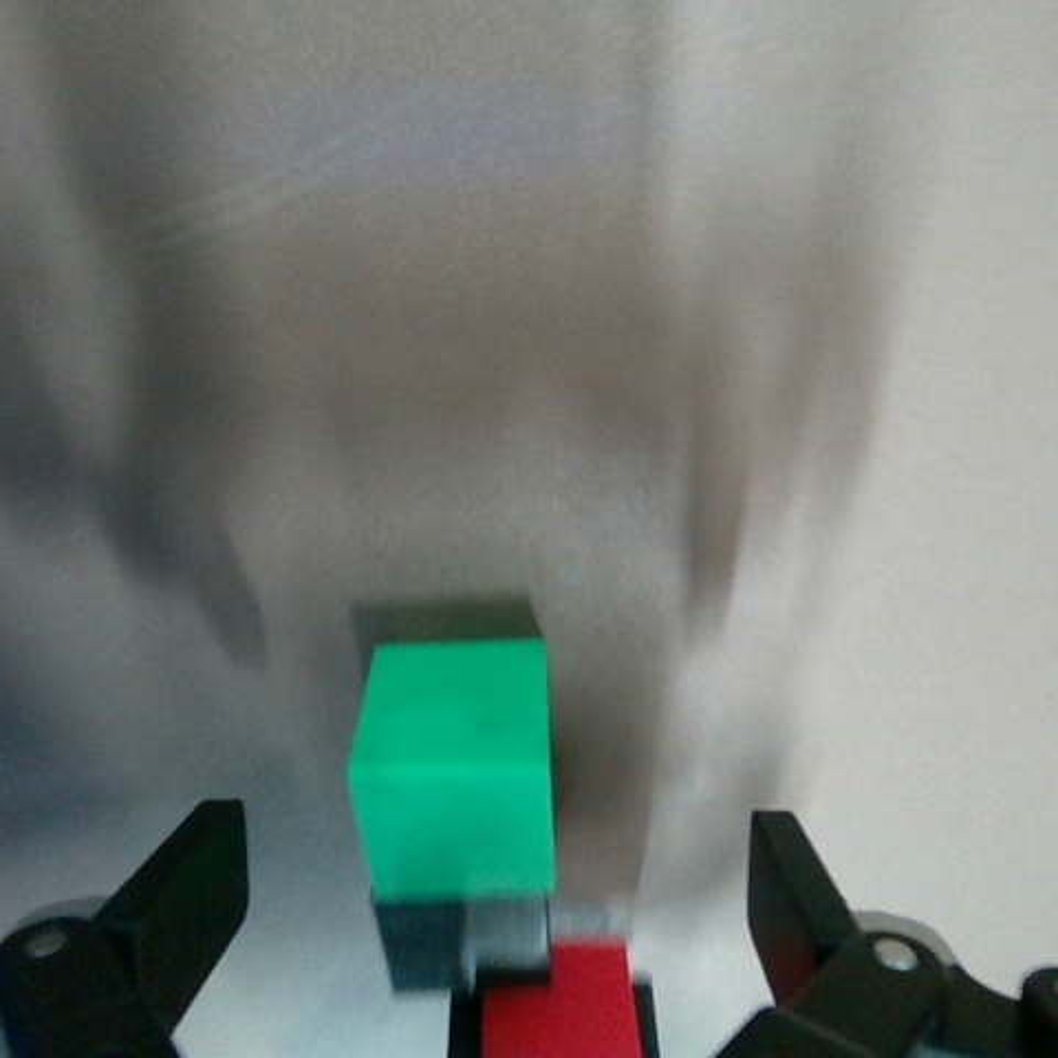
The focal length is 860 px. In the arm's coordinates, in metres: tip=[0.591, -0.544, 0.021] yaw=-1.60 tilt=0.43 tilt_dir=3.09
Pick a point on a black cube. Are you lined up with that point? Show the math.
Black cube: pixel (422, 937)
Spot straight below the gripper: (499, 861)
Error right in the picture ≈ -0.016 m
Error up in the picture ≈ -0.013 m
Picture right, in the arm's axes = (cos(yaw), sin(yaw)) = (cos(-1.60), sin(-1.60)) = (-0.029, -1.000)
Picture up, in the arm's axes = (-sin(yaw), cos(yaw)) = (1.000, -0.029)
Move = error right × picture right + error up × picture up = -0.016 × (-0.029, -1.000) + (-0.013) × (1.000, -0.029) = (-0.013, 0.016) m
Goal = tip + move = (0.591, -0.544) + (-0.013, 0.016) = (0.578, -0.528) m
Distance to move = √((-0.013)² + 0.016²) = 0.021 m
Lined up (within 0.02 m)? 0.021 ≥ 0.02, so no
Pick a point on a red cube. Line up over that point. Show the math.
Red cube: pixel (558, 1003)
Spot straight below the gripper: (499, 861)
Error right in the picture ≈ 0.011 m
Error up in the picture ≈ -0.035 m
Picture right, in the arm's axes = (cos(yaw), sin(yaw)) = (cos(-1.60), sin(-1.60)) = (-0.029, -1.000)
Picture up, in the arm's axes = (-sin(yaw), cos(yaw)) = (1.000, -0.029)
Move = error right × picture right + error up × picture up = 0.011 × (-0.029, -1.000) + (-0.035) × (1.000, -0.029) = (-0.035, -0.010) m
Goal = tip + move = (0.591, -0.544) + (-0.035, -0.010) = (0.556, -0.554) m
Distance to move = √((-0.035)² + (-0.010)²) = 0.036 m
Lined up before moving (within 0.02 m)? 0.036 ≥ 0.02, so no
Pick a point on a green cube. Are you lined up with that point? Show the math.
Green cube: pixel (455, 761)
Spot straight below the gripper: (499, 861)
Error right in the picture ≈ -0.006 m
Error up in the picture ≈ 0.031 m
Picture right, in the arm's axes = (cos(yaw), sin(yaw)) = (cos(-1.60), sin(-1.60)) = (-0.029, -1.000)
Picture up, in the arm's axes = (-sin(yaw), cos(yaw)) = (1.000, -0.029)
Move = error right × picture right + error up × picture up = -0.006 × (-0.029, -1.000) + 0.031 × (1.000, -0.029) = (0.031, 0.005) m
Goal = tip + move = (0.591, -0.544) + (0.031, 0.005) = (0.622, -0.539) m
Distance to move = √(0.031² + 0.005²) = 0.031 m
Lined up (within 0.02 m)? 0.031 ≥ 0.02, so no
